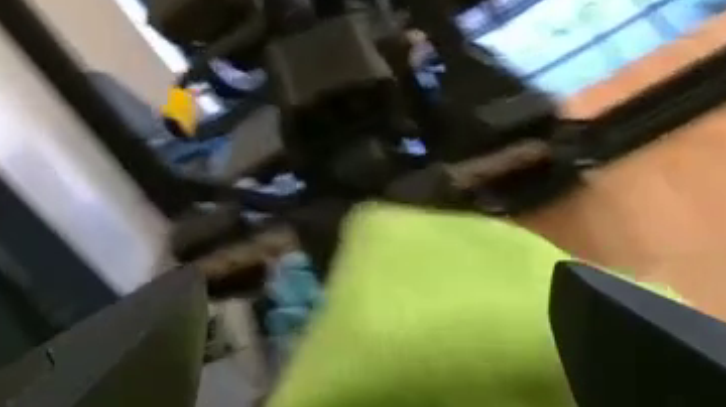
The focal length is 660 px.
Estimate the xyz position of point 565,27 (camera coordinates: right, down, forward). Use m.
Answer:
(1.008, -0.884, 3.290)

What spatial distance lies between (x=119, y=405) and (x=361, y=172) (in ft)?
0.755

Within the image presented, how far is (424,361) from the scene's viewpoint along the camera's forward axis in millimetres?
152

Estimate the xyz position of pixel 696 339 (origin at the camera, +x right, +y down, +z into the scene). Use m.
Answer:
(0.038, 0.016, 0.078)

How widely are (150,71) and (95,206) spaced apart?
0.830 metres

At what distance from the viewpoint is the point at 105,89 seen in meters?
0.684

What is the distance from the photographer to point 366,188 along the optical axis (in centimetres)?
29.8

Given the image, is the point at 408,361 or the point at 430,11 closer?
the point at 408,361

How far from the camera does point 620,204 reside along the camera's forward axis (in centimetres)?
64.8

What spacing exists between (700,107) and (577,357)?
67.7 cm

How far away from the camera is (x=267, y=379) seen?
0.747 meters

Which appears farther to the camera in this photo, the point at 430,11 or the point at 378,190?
the point at 430,11

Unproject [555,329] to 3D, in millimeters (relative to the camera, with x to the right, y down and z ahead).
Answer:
(31, 20, 108)

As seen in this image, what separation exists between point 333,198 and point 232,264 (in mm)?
66

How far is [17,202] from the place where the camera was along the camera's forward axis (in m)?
2.657

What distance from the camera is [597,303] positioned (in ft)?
0.303

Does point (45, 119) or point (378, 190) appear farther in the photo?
point (45, 119)

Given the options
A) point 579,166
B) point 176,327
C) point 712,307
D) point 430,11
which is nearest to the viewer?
point 176,327

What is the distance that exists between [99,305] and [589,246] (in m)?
2.664

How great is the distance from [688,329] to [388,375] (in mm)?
82

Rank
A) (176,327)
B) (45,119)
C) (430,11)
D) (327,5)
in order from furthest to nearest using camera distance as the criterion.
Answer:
(45,119), (430,11), (327,5), (176,327)

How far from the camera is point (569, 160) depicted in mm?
714

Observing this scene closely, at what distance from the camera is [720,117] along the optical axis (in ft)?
2.172
